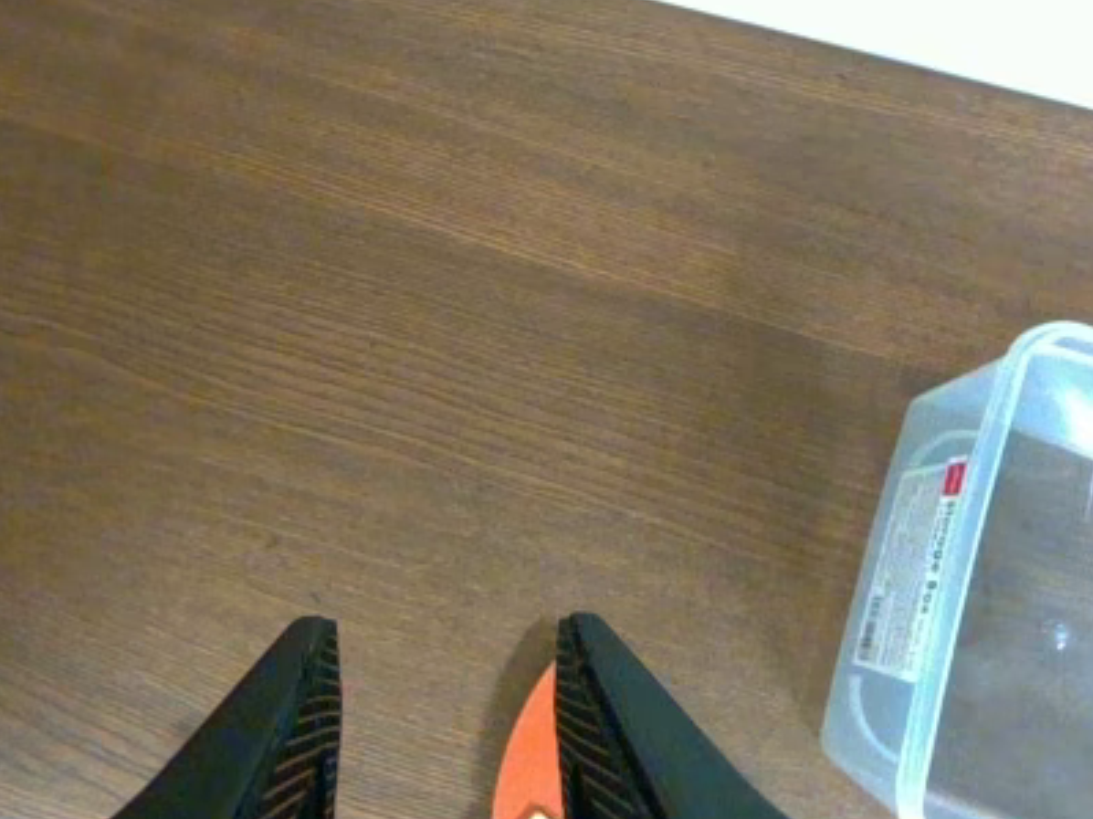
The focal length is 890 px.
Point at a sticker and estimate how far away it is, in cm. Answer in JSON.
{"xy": [930, 491], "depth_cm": 33.8}
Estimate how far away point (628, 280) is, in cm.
41.3
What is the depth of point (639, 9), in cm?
44.4
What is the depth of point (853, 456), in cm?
39.4
